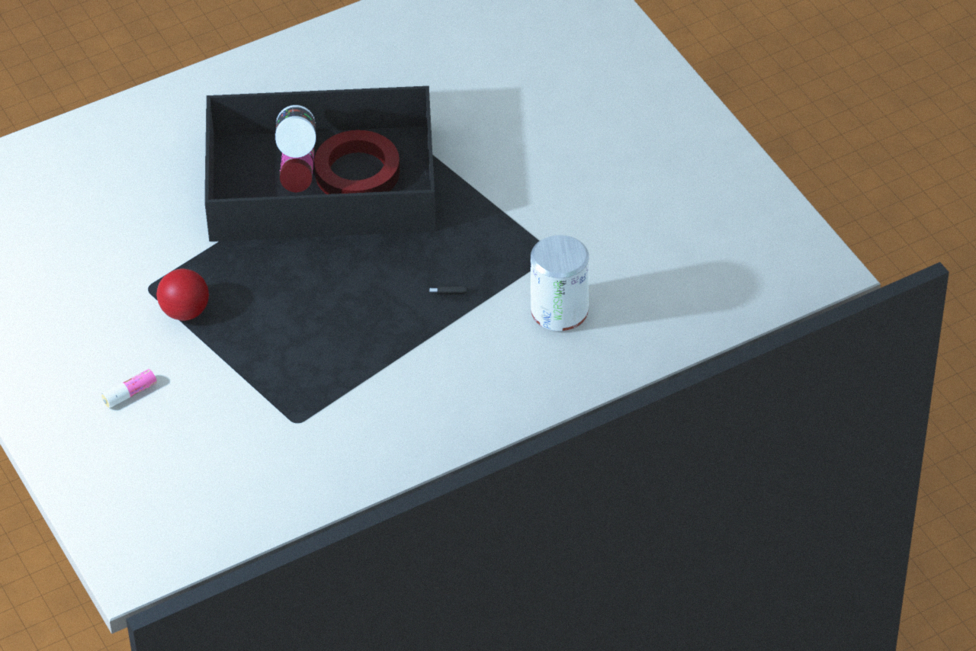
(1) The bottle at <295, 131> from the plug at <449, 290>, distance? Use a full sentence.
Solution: Measured in 3D, the distance from the bottle at <295, 131> to the plug at <449, 290> is 0.3 m.
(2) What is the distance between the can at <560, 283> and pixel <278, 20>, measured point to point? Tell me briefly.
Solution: Straight-line distance, the can at <560, 283> to pixel <278, 20>: 1.8 m.
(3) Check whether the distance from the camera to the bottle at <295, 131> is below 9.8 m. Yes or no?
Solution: Yes
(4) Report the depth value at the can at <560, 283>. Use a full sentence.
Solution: From where the picture was taken, the can at <560, 283> is about 4.0 m away.
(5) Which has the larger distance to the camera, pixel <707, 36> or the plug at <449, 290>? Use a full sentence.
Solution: Of pixel <707, 36> and the plug at <449, 290>, the camera is farther from pixel <707, 36>.
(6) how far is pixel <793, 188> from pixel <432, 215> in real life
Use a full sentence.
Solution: The distance of pixel <432, 215> from pixel <793, 188> is about 0.5 m.
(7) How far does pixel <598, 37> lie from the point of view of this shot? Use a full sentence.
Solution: Pixel <598, 37> is at a depth of 4.4 m.
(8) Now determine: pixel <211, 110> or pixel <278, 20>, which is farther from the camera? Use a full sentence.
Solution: In this photo, of pixel <211, 110> and pixel <278, 20>, the more distant one is pixel <278, 20>.
